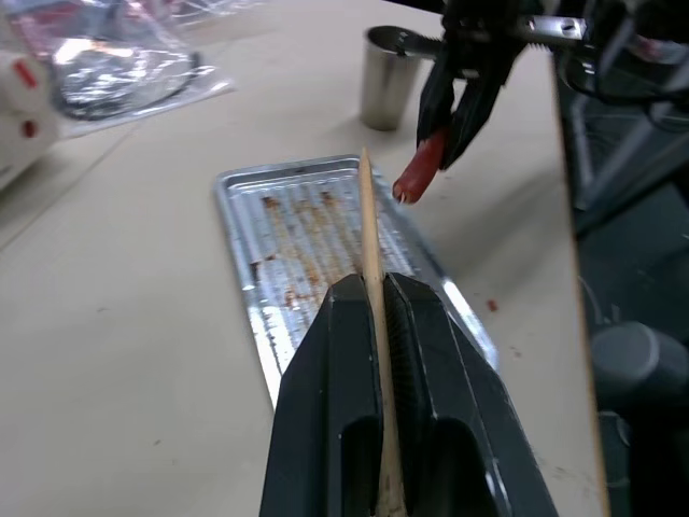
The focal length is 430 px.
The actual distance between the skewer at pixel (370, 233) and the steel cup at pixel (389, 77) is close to 31.3 cm.
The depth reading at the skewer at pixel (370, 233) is 12.0 cm.
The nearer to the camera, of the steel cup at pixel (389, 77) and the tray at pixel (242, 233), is the tray.
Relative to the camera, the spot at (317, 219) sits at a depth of 31.9 cm.
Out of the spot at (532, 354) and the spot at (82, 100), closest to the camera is the spot at (532, 354).
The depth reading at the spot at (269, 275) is 28.2 cm.
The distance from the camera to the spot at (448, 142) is 28.6 cm.
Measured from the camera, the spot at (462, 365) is 6.6 cm away.
